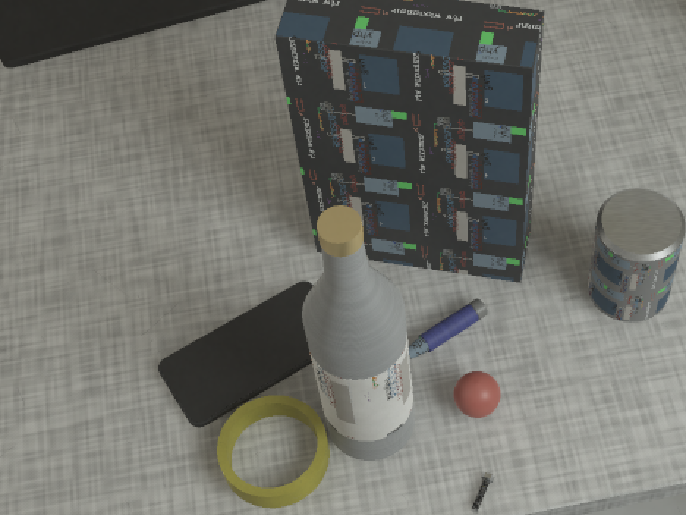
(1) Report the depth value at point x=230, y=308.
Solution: 1159 millimeters.
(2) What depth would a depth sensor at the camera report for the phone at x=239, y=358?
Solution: 1121 millimeters.
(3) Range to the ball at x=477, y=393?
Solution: 1048 millimeters.
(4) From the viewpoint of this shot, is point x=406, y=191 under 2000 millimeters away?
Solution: Yes.
